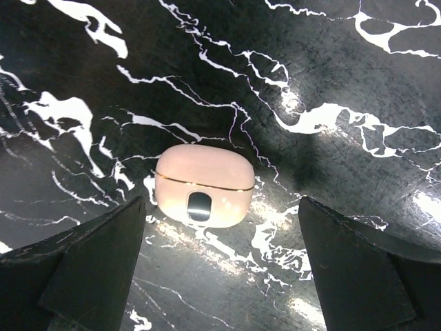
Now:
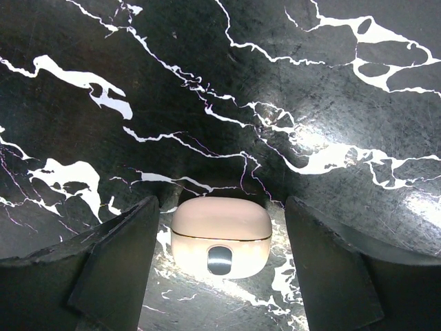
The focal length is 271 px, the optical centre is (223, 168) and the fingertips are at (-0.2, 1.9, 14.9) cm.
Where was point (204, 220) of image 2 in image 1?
[188, 165]
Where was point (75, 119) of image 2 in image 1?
[71, 53]
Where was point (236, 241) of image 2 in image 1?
[217, 188]
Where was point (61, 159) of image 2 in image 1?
[56, 93]
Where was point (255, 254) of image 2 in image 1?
[235, 204]
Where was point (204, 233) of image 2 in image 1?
[186, 177]
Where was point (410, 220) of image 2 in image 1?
[395, 191]
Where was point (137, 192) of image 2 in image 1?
[128, 134]
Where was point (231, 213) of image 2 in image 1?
[216, 161]
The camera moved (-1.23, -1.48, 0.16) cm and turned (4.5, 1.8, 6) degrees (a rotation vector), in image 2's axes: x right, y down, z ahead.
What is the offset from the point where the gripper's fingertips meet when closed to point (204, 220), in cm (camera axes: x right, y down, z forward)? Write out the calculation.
Same point in image 1: (188, 165)
Lens distortion: small
Corrected for the turn = (188, 165) rotated by (-4.5, -1.8, -6) degrees = (180, 190)
Shift in y = 190 - 220 = -30 px
Pixels from centre = 190 - 168 = 22 px
Depth = (focal length × move down - pixels from centre × move ahead) / shift = (271 × (-1.48) - 22 × 0.16) / (-30) = (-401.08 - 3.52) / (-30) = -404.6 / (-30) = 13.5 cm
Right of the camera = (x - centre x) × depth / focal length = (204 - 223) × 13.5 / 271 = -0.9 cm
Down from the camera = (y - centre y) × depth / focal length = (220 - 168) × 13.5 / 271 = 2.6 cm
From the fingertips = (right, down, depth) - fingertips = (-0.9, 2.6, 13.5) - (-0.2, 1.9, 14.9) = (-0.7, 0.7, -1.4) cm
Between the fingers? yes
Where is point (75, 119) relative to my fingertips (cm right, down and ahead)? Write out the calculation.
Same point in image 1: (71, 53)
Lens distortion: small
Corrected for the turn = (71, 53) rotated by (-4.5, -1.8, -6) degrees = (54, 92)
Shift in y = 92 - 119 = -27 px
Pixels from centre = 92 - 168 = -76 px
Depth = (focal length × move down - pixels from centre × move ahead) / shift = (271 × (-1.48) - (-76) × 0.16) / (-27) = (-401.08 - (-12.16)) / (-27) = -388.92 / (-27) = 14.4 cm
Right of the camera = (x - centre x) × depth / focal length = (75 - 223) × 14.4 / 271 = -7.9 cm
Down from the camera = (y - centre y) × depth / focal length = (119 - 168) × 14.4 / 271 = -2.6 cm
From the fingertips = (right, down, depth) - fingertips = (-7.9, -2.6, 14.4) - (-0.2, 1.9, 14.9) = (-7.7, -4.5, -0.5) cm
Between the fingers? no
